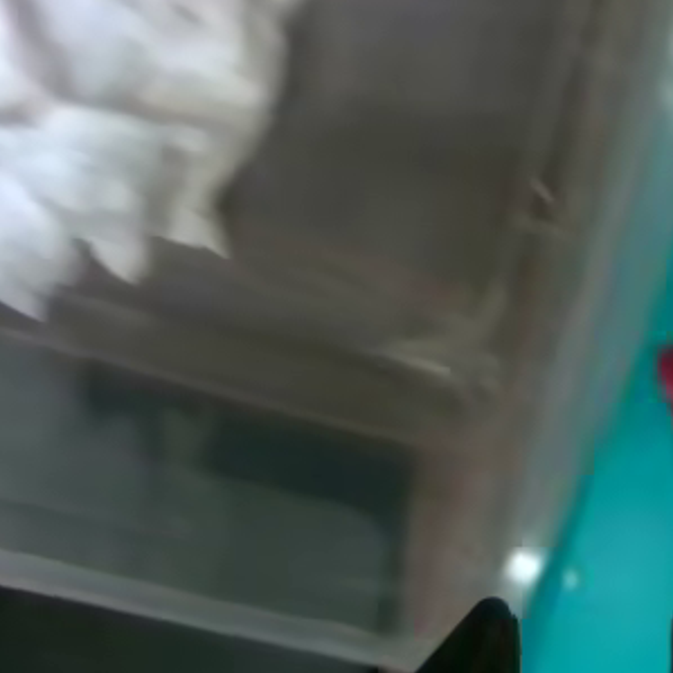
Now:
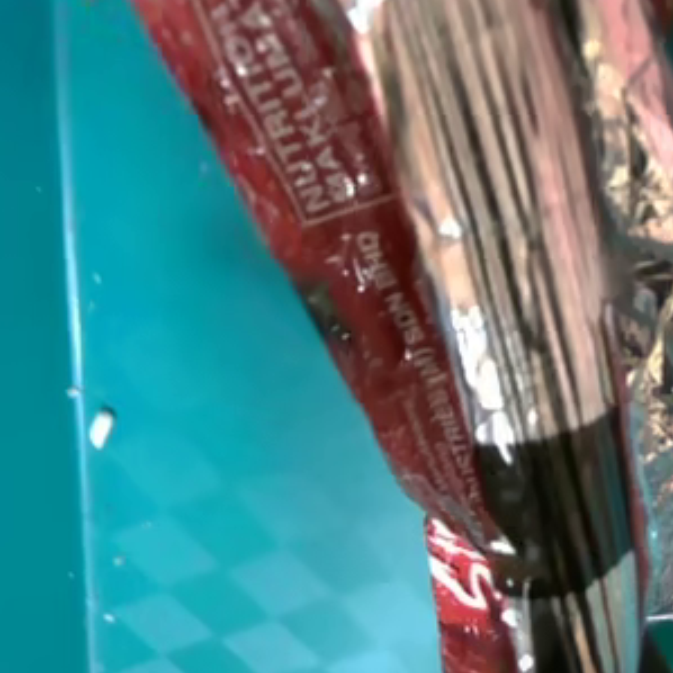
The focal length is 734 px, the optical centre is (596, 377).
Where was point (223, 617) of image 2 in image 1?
[594, 664]
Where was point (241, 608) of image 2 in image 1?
[604, 659]
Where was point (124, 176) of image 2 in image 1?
[609, 486]
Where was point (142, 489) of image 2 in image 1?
[577, 603]
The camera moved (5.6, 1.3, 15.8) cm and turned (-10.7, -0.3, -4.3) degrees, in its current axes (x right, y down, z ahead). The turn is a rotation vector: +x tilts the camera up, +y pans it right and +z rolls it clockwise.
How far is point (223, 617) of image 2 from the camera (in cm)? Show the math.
In image 1: (594, 664)
Lens distortion: small
With the camera's turn undone = (594, 664) rotated by (10.7, 0.3, 4.3) degrees = (582, 514)
Disparity in x = 582 - 223 = 359 px
Pixels from centre = 582 - 596 = -14 px
Depth = (focal length * move right - pixels from centre * move ahead) / disparity = (734 * 5.6 - (-14) * 15.8) / 359 = (4110.4 - (-221.2)) / 359 = 4331.6 / 359 = 12.1 cm
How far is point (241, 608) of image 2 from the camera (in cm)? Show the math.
In image 1: (604, 659)
Lens distortion: small
With the camera's turn undone = (604, 659) rotated by (10.7, 0.3, 4.3) degrees = (592, 511)
Disparity in x = 592 - 241 = 351 px
Pixels from centre = 592 - 596 = -4 px
Depth = (focal length * move right - pixels from centre * move ahead) / disparity = (734 * 5.6 - (-4) * 15.8) / 351 = (4110.4 - (-63.2)) / 351 = 4173.6 / 351 = 11.9 cm
